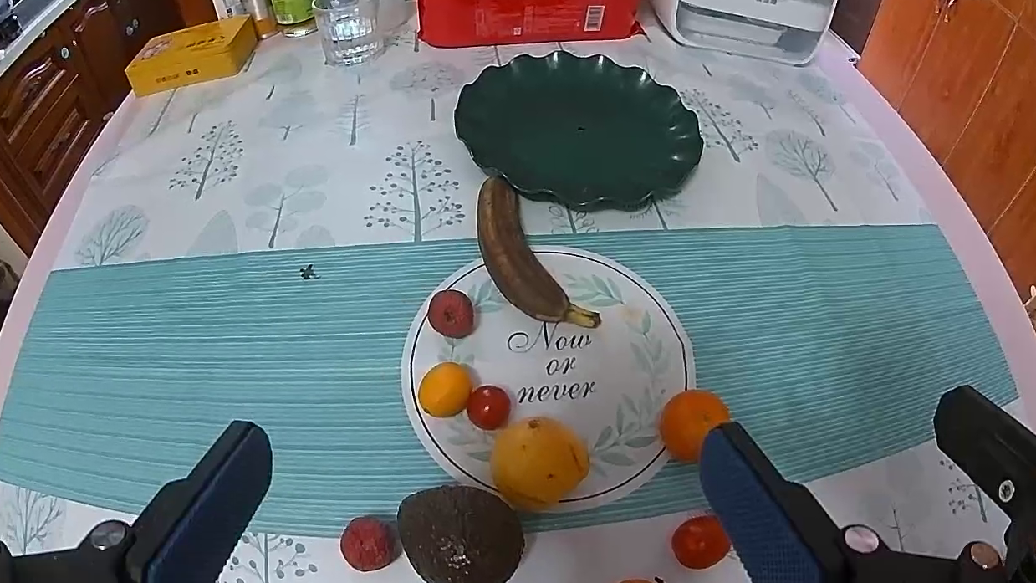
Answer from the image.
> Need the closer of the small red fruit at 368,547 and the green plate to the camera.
The small red fruit
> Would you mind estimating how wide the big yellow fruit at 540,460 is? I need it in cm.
~5.2 cm
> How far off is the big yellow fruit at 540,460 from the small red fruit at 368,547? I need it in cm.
~10.7 cm
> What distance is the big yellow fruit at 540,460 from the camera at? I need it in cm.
~26.0 cm
